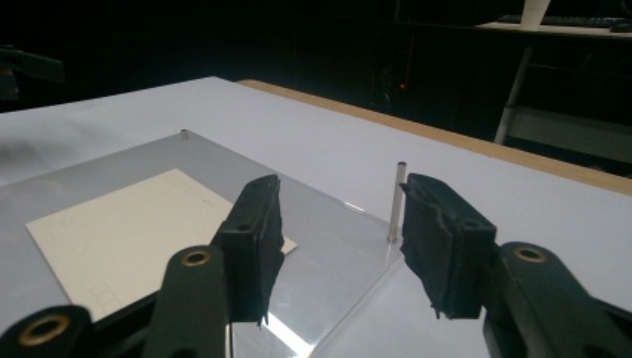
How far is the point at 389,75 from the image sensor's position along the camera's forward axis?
2.01 metres

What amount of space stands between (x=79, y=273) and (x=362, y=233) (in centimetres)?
20.6

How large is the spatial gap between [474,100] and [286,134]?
1.69m

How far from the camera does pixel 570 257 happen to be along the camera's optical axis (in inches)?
9.70

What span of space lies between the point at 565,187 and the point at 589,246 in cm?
10.5

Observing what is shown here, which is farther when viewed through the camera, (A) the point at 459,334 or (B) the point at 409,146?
(B) the point at 409,146

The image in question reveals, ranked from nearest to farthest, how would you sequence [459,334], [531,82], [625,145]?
[459,334] < [625,145] < [531,82]

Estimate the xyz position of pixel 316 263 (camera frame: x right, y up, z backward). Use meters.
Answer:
(0.001, -0.061, -0.235)

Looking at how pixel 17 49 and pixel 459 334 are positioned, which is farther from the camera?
pixel 17 49

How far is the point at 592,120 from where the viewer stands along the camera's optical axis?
142.8 cm

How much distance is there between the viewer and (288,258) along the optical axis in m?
0.24

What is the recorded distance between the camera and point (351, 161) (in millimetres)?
379

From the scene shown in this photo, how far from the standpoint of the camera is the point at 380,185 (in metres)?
0.33

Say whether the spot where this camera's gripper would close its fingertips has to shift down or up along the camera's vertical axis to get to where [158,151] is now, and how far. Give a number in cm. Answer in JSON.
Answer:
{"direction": "up", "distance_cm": 4.0}

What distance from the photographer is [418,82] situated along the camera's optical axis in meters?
2.00

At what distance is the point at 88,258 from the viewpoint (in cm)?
23.2

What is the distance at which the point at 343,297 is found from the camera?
0.687 ft

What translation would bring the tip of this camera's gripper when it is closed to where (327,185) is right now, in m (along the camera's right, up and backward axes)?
(0.003, -0.001, -0.218)

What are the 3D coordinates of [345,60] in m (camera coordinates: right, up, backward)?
(0.149, 0.594, -1.627)

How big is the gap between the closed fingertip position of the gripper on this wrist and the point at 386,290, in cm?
12.9

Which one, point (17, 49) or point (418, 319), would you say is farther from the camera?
point (17, 49)

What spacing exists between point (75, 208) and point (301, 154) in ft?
0.76

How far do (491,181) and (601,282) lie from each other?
0.14 m

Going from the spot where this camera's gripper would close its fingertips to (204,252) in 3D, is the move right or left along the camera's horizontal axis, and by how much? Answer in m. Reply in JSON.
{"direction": "left", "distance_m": 0.032}

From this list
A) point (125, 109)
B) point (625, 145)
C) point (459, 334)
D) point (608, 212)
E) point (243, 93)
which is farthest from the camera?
point (625, 145)

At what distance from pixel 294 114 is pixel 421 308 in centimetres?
38.0

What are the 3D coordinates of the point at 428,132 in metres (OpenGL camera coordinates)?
(0.182, 0.075, -0.520)
